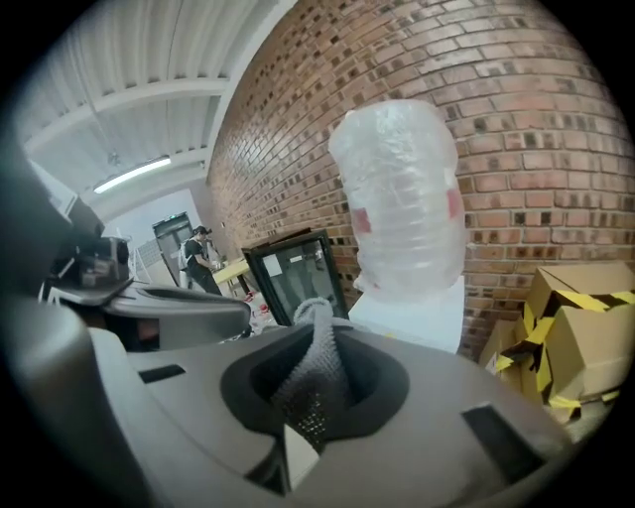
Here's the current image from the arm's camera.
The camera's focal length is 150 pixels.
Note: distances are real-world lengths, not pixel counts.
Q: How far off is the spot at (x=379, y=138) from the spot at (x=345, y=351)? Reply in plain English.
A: The distance is about 11 inches.
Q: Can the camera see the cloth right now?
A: Yes.
